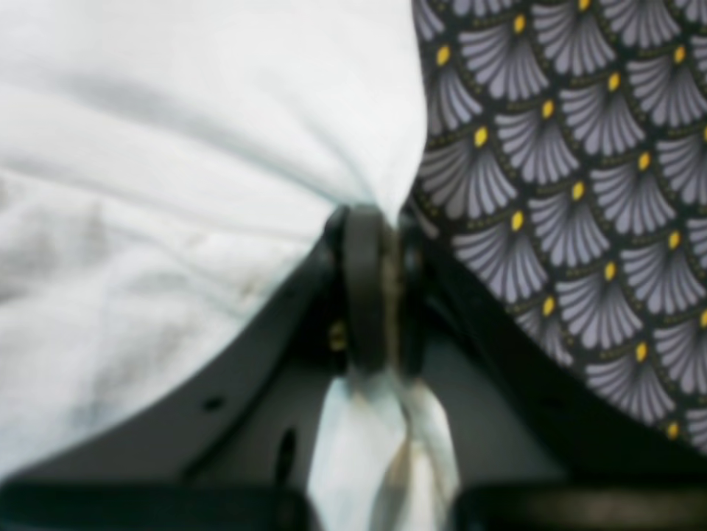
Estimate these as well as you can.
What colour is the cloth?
White
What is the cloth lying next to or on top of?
The cloth is on top of a surface with a repeating fan pattern.
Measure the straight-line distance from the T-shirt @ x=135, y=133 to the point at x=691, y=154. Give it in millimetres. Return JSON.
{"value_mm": 175}
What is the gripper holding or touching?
A piece of fabric
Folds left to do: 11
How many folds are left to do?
11 folds
